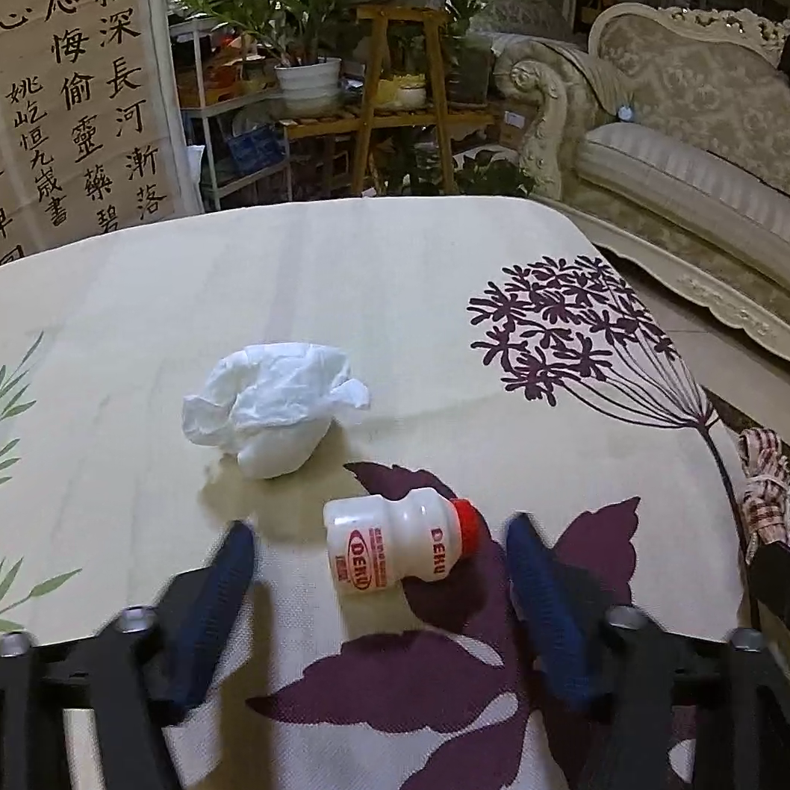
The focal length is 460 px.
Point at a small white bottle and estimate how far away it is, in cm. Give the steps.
Location: (396, 543)
Edges: (397, 499), (410, 577)
Size in the image = sqrt((410 - 397)**2 + (577 - 499)**2) = 79 px
Physical size ~ 2.0 cm
Distance from the camera = focal length * physical size / size in the image = 460 * 2.0 / 79 = 11.6 cm
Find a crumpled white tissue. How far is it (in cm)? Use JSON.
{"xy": [273, 408], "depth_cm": 12.6}
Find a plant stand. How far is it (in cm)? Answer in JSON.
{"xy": [366, 95], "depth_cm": 84.0}
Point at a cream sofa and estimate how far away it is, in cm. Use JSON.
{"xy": [740, 196], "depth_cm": 88.5}
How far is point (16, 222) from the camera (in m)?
0.575
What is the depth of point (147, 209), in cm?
79.1
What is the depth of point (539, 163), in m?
1.241
